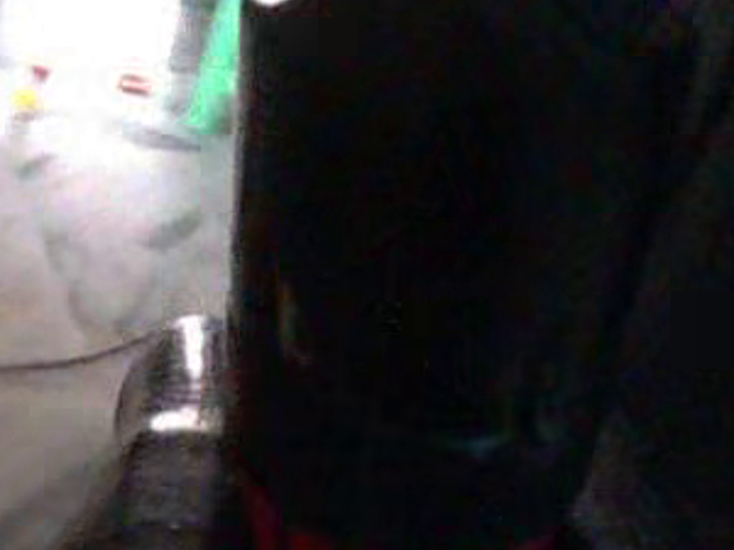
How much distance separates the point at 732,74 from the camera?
86.4cm

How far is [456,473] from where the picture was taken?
0.060 m

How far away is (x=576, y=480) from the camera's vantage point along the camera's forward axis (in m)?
0.065

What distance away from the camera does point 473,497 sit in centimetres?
6.1

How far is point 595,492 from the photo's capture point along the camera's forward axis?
0.070 meters

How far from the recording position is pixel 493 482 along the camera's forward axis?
0.201 ft

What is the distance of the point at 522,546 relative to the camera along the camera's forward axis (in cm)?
6.5

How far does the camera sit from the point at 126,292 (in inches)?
54.76

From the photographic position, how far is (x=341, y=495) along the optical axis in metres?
0.062
